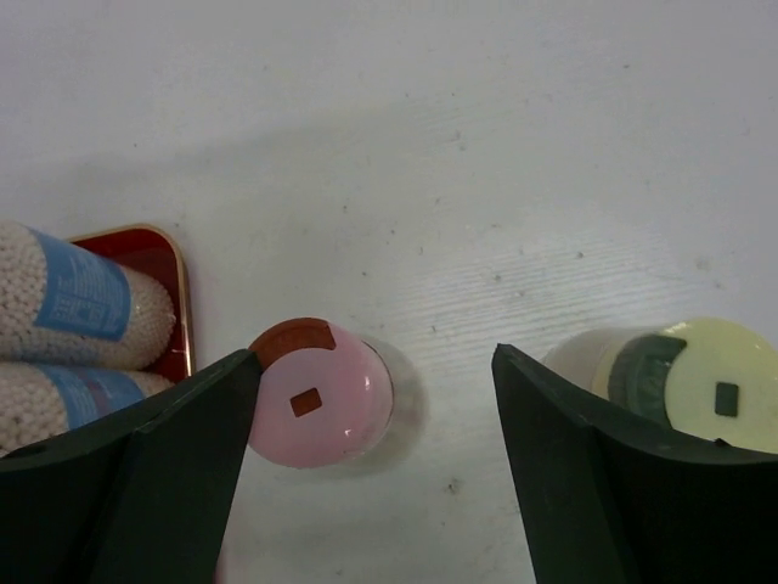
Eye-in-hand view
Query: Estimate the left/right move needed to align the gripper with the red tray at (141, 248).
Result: Left 5.5 inches.
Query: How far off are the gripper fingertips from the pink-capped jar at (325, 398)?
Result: ~0.8 inches.
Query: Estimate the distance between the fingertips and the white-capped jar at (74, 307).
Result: ~5.3 inches.
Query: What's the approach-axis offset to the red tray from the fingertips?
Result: ~4.7 inches.
